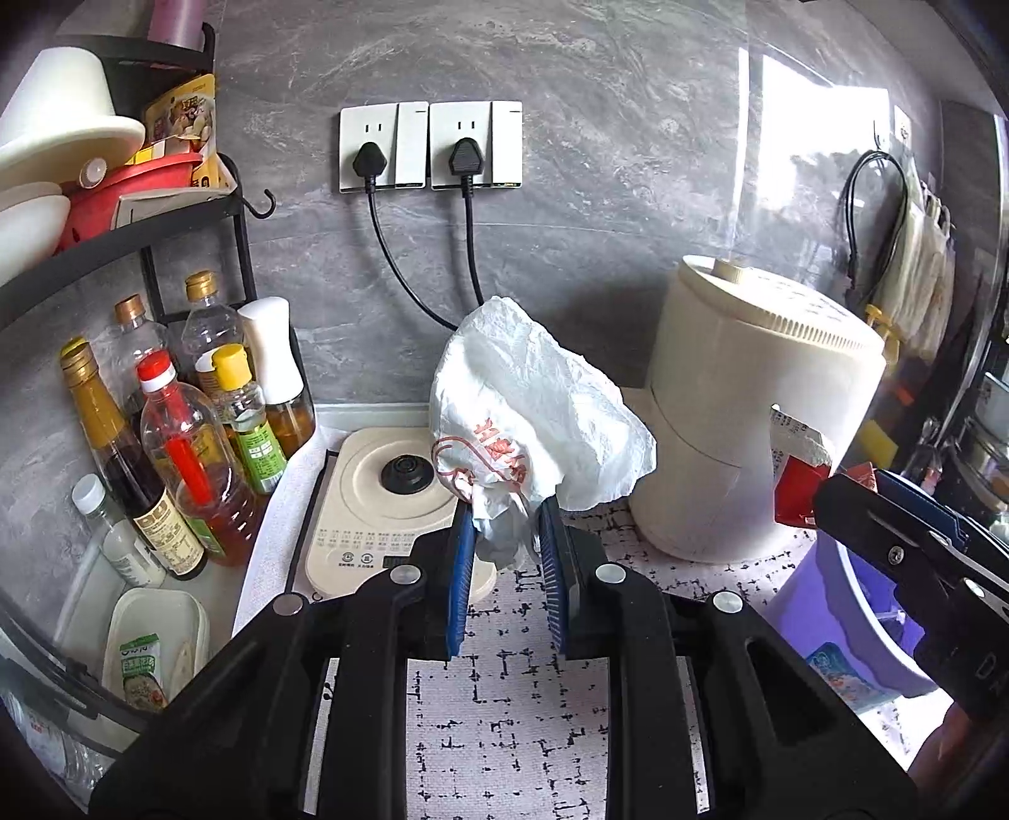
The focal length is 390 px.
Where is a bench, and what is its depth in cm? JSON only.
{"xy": [505, 713], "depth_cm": 22.1}
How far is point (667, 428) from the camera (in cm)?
30.8
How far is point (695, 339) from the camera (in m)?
0.262
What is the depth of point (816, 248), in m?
0.372
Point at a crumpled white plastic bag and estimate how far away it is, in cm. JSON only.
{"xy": [536, 417], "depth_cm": 10.6}
